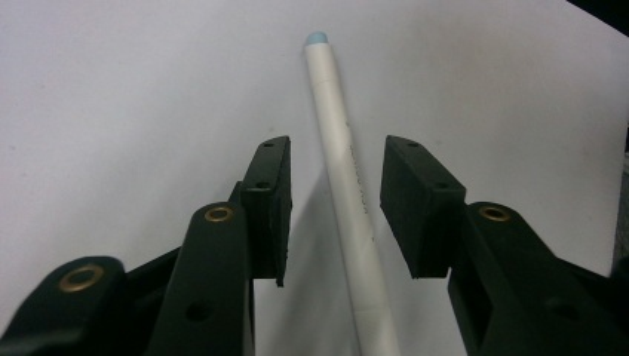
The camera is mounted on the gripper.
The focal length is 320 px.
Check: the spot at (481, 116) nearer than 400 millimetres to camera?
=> Yes.
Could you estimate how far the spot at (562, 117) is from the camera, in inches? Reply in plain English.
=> The spot at (562, 117) appears at a camera distance of 6.5 inches.
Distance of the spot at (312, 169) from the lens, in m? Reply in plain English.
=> From the viewpoint of this photo, the spot at (312, 169) is 0.134 metres away.
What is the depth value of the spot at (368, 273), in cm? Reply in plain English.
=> Seen from the camera, the spot at (368, 273) lies at a depth of 11.3 centimetres.
